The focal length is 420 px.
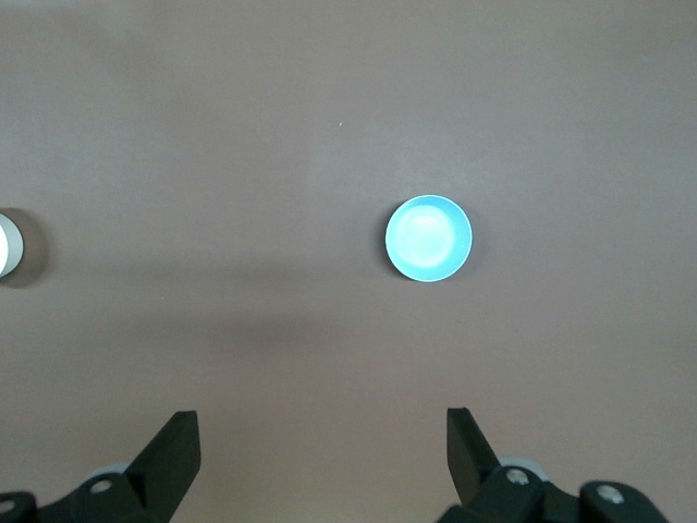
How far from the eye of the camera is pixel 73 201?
2.020 feet

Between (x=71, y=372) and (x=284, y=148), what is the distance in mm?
475

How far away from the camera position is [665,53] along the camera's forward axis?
60.4 cm

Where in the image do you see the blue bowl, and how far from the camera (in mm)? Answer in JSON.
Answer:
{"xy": [428, 238], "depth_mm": 625}

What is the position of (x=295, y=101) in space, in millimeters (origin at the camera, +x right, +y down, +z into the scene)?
(-80, -232, 604)

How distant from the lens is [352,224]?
62.5 centimetres

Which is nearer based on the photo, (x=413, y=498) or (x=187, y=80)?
(x=187, y=80)

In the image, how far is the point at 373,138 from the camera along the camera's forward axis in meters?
0.611

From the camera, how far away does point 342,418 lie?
65.9cm

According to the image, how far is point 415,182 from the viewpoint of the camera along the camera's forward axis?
61.9cm

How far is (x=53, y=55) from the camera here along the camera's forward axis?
592 mm

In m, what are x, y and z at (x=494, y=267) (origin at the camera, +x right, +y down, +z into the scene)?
(0.217, 0.006, 0.635)

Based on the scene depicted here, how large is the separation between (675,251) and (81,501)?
77.8 centimetres

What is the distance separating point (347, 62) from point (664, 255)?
0.557m

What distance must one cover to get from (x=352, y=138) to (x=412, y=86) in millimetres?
113

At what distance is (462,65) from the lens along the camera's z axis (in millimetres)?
601

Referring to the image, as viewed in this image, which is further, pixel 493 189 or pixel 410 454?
pixel 410 454
